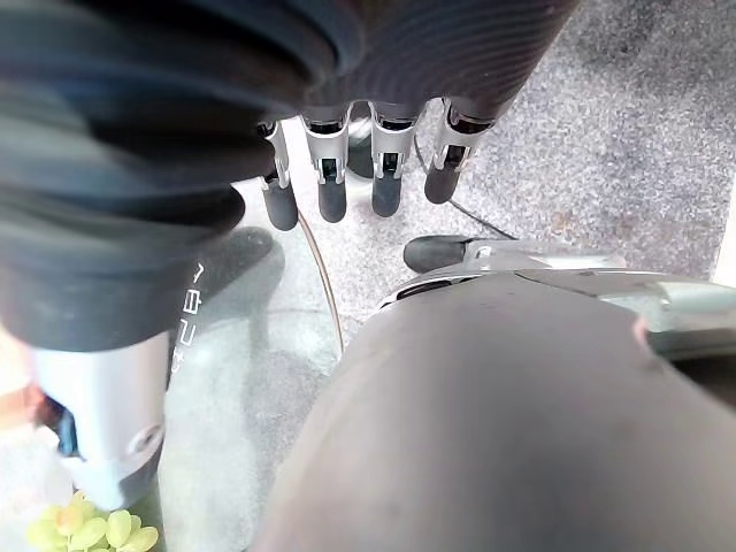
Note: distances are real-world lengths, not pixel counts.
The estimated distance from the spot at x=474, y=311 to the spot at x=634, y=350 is 1.8 inches.
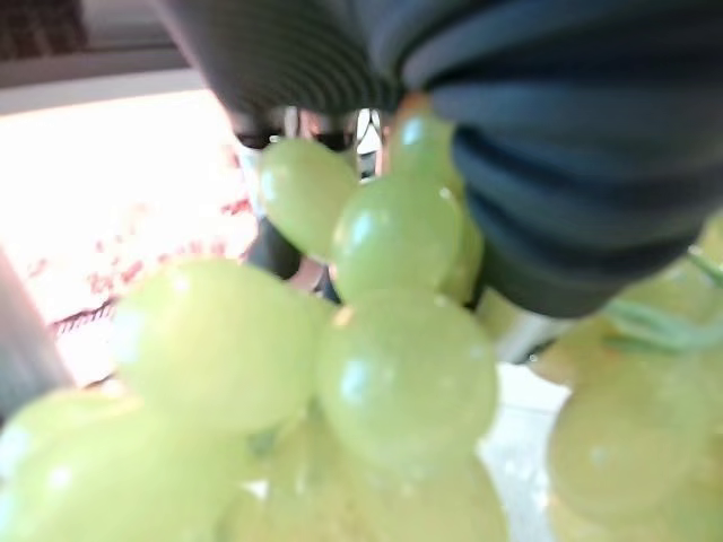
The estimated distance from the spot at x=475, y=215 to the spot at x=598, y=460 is 2.3 inches.
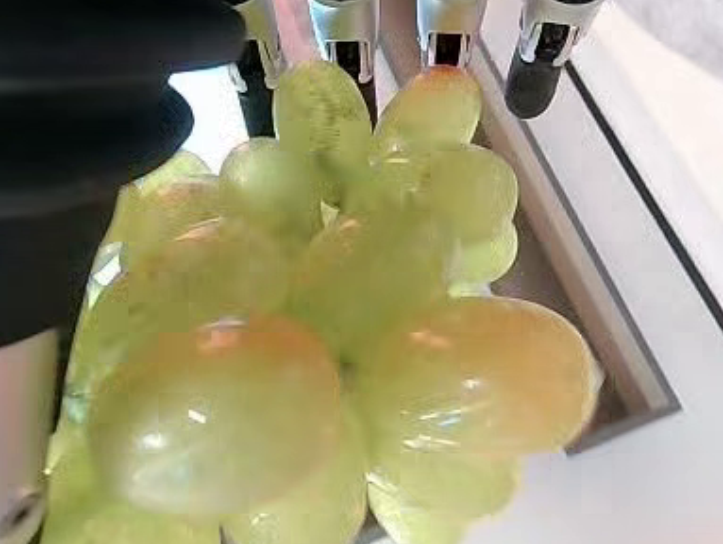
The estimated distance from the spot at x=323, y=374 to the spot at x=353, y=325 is 0.6 inches.
